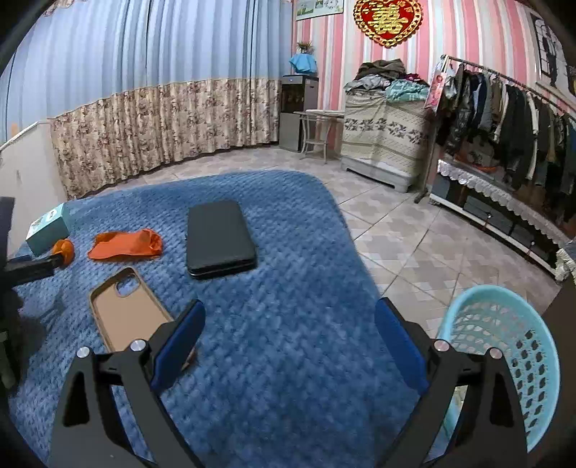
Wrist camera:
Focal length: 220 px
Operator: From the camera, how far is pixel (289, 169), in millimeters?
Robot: 2136 mm.
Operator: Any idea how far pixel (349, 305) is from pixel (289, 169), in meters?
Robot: 2.063 m.
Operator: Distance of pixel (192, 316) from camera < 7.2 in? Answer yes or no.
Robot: Yes.
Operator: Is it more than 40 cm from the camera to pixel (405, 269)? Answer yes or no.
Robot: Yes.
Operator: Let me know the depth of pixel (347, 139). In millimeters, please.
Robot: 1979 mm.
